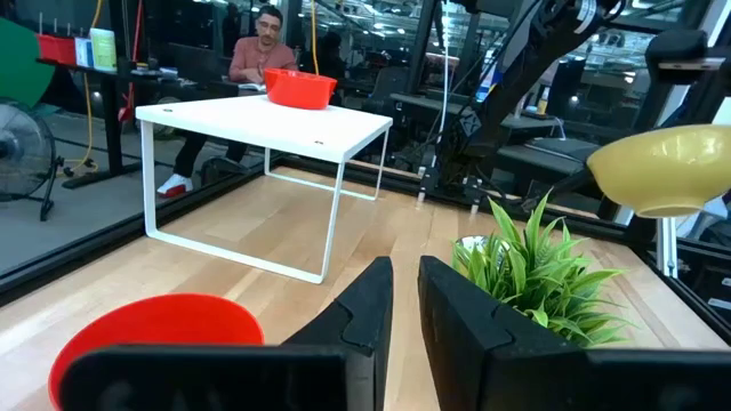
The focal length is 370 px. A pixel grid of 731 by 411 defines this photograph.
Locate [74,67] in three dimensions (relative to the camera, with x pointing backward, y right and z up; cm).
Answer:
(-217.3, -175.1, 84.1)

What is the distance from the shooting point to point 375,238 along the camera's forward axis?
557mm

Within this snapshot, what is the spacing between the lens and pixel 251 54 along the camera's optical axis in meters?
2.208

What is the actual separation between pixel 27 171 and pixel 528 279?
9.507 feet

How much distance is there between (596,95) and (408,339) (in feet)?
11.361

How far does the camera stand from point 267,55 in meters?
2.223

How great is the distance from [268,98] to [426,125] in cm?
73.7

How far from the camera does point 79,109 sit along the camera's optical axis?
361.4cm

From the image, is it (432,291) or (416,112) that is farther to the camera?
(416,112)

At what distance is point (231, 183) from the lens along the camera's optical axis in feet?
2.091

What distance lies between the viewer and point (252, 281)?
15.96 inches

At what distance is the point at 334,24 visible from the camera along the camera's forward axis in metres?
3.080

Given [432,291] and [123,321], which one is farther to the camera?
[123,321]

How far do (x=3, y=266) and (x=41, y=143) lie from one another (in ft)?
2.750

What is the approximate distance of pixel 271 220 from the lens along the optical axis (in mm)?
552

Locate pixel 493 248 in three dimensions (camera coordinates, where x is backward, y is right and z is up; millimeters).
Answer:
(-260, 88, -28)

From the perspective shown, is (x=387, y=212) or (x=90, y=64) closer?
(x=387, y=212)

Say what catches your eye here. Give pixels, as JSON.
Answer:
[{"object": "table", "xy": [229, 117]}]
